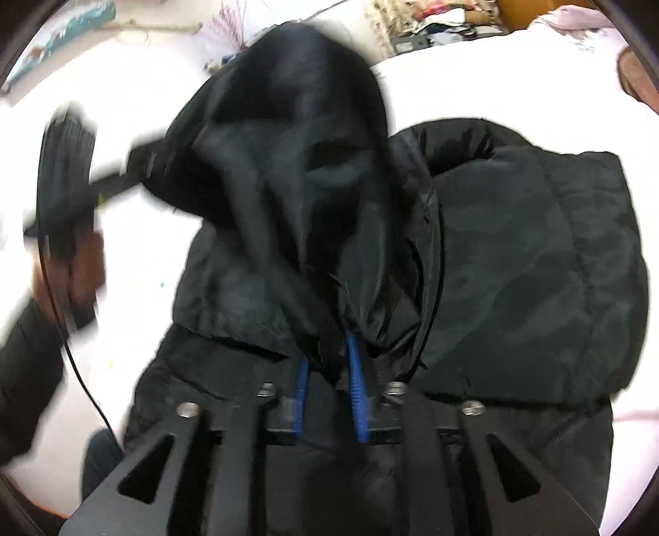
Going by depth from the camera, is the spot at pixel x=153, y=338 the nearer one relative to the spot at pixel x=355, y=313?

no

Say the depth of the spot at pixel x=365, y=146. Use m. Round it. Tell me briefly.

Close to 0.11 m.

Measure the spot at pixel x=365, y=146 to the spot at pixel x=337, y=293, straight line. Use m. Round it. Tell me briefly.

Around 0.07 m, point to point.

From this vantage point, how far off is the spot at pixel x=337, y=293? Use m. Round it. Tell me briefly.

I'd say 0.12 m.

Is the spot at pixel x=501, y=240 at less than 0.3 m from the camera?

yes

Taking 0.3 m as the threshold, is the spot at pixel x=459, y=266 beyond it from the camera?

no

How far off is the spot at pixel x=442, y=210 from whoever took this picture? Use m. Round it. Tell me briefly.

Roughly 0.15 m from the viewpoint.

